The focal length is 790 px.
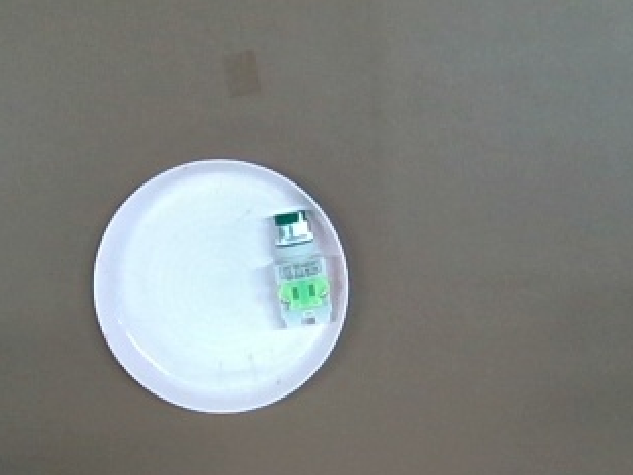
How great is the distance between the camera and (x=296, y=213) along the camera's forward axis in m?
0.562

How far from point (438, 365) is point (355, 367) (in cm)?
6.4

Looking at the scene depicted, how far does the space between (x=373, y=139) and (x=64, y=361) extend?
28.4 centimetres

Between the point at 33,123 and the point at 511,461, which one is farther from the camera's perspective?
the point at 511,461

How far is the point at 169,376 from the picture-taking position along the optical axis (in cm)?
58.1

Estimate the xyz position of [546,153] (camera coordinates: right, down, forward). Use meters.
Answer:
(0.166, -0.059, 0.598)

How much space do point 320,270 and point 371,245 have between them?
5.2 cm

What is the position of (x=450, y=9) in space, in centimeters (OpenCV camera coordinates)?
(9.3, -15.9, 58.7)

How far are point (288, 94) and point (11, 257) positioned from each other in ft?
0.774

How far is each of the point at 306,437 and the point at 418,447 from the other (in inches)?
3.45

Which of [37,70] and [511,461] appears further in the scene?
[511,461]

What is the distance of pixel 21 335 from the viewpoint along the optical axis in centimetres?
57.8

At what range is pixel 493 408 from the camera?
1.991 ft

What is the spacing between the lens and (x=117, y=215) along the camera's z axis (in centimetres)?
56.3

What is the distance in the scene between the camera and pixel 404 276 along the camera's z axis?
0.596m

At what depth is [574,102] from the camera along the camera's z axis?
597 millimetres

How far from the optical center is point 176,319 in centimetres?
58.2

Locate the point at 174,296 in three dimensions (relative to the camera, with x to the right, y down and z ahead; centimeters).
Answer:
(-10.7, 4.4, 58.1)

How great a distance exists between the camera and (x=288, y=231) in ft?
1.844

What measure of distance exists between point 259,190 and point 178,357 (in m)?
0.138
